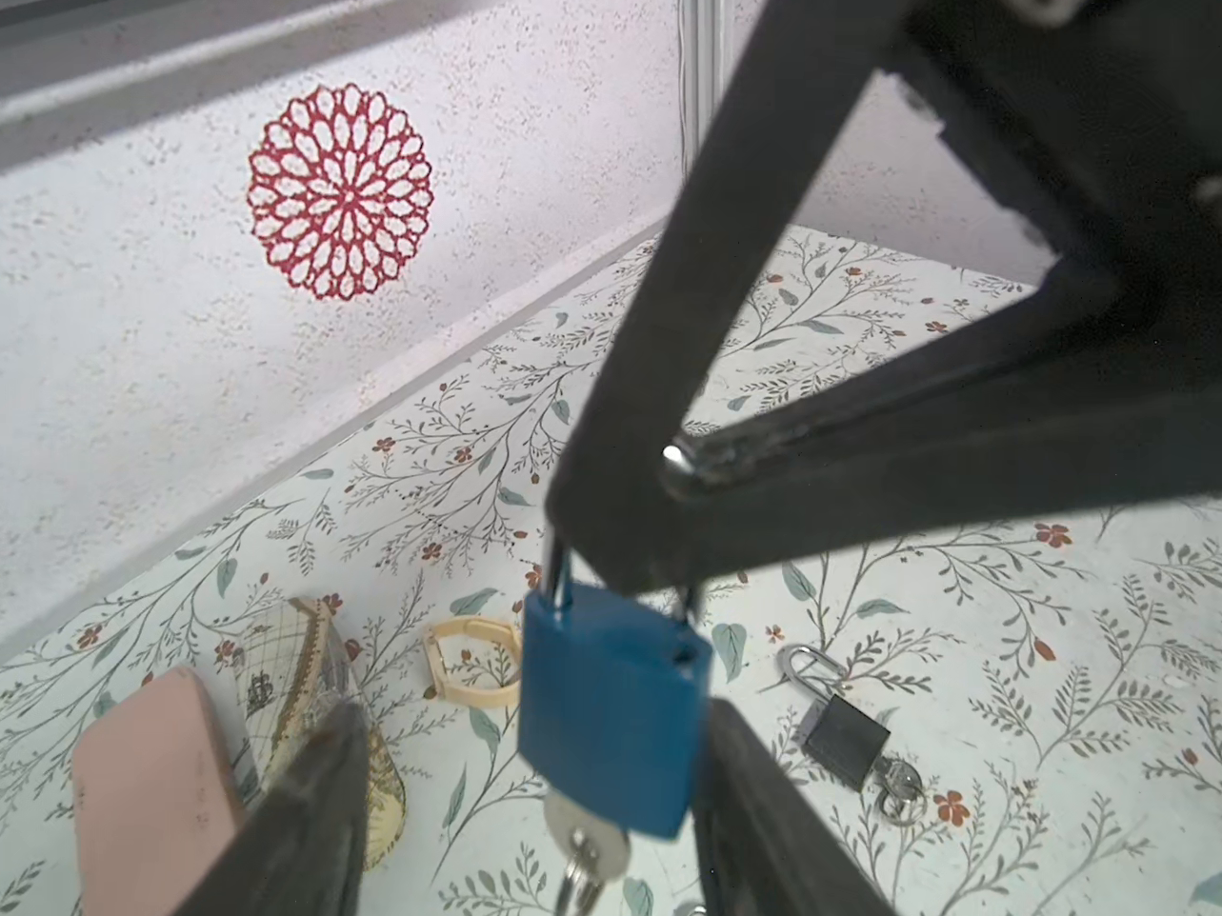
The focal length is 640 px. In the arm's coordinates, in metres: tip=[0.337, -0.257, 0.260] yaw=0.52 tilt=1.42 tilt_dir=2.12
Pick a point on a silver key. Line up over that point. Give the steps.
Silver key: at (583, 834)
Going straight down, the gripper lands at: (532, 739)
Gap right in the picture ≈ 0.007 m
Gap up in the picture ≈ -0.011 m
Picture right, in the arm's axes = (cos(yaw), sin(yaw)) = (cos(0.52), sin(0.52)) = (0.868, 0.497)
Picture up, in the arm's axes = (-sin(yaw), cos(yaw)) = (-0.497, 0.868)
Move = gap right × picture right + gap up × picture up = 0.007 × (0.868, 0.497) + (-0.011) × (-0.497, 0.868) = (0.012, -0.006) m
Goal = tip + move = (0.337, -0.257) + (0.012, -0.006) = (0.349, -0.263) m
Distance to move = √(0.012² + (-0.006)²) = 0.013 m
Lined up before the move (within 0.02 m)? 0.013 < 0.02, so yes
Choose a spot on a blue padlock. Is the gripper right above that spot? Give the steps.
Blue padlock: at (607, 725)
Going straight down, the gripper lands at: (532, 739)
Gap right in the picture ≈ 0.012 m
Gap up in the picture ≈ -0.006 m, after correcting for the viewing angle (in raw pixels, the point is above the landing spot)
Picture right, in the arm's axes = (cos(yaw), sin(yaw)) = (cos(0.52), sin(0.52)) = (0.868, 0.497)
Picture up, in the arm's axes = (-sin(yaw), cos(yaw)) = (-0.497, 0.868)
Move = gap right × picture right + gap up × picture up = 0.012 × (0.868, 0.497) + (-0.006) × (-0.497, 0.868) = (0.013, 0.001) m
Goal = tip + move = (0.337, -0.257) + (0.013, 0.001) = (0.350, -0.256) m
Distance to move = √(0.013² + 0.001²) = 0.013 m
Lined up (within 0.02 m)? 0.013 < 0.02, so yes
